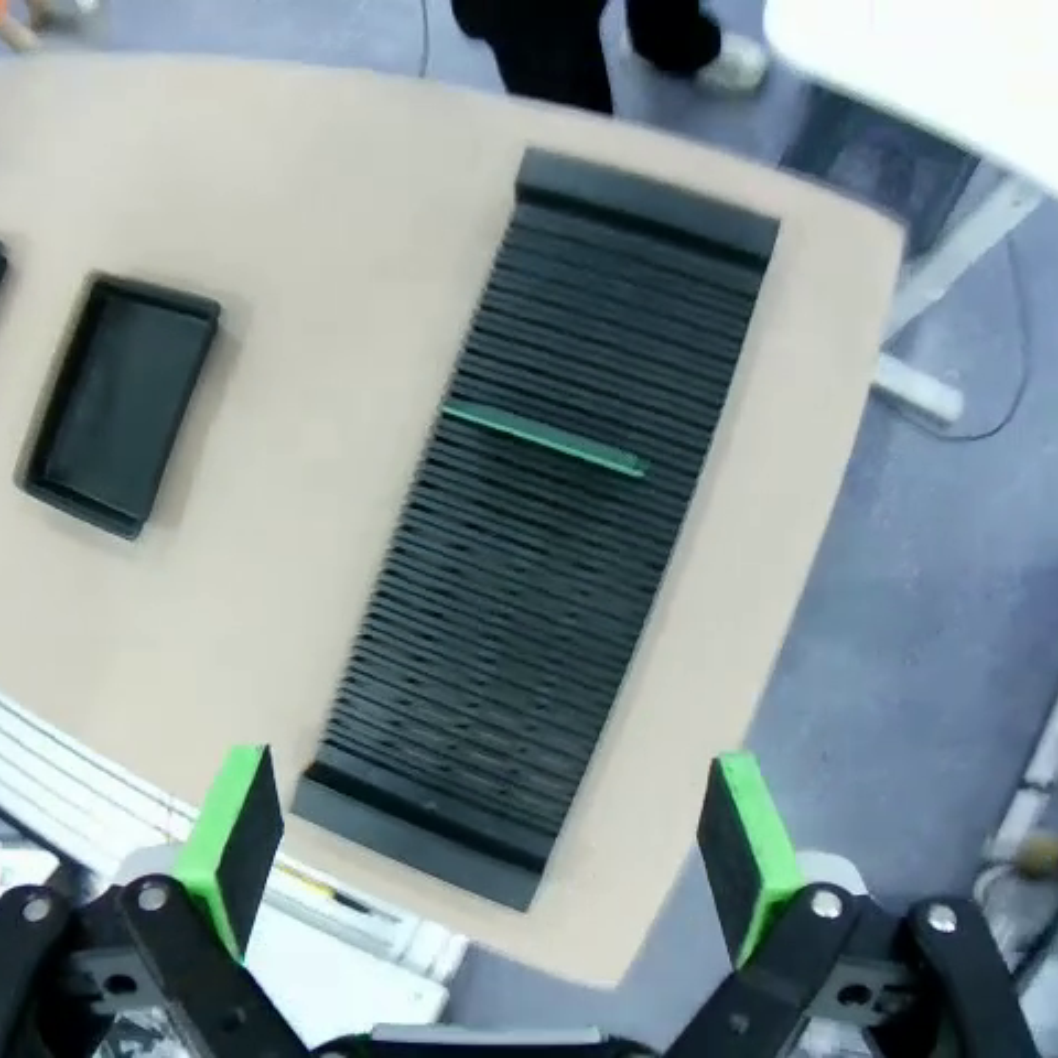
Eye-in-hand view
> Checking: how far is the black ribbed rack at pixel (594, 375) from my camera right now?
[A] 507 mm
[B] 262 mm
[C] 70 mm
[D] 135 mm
[A]
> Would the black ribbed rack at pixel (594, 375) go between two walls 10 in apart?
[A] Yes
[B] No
[A]
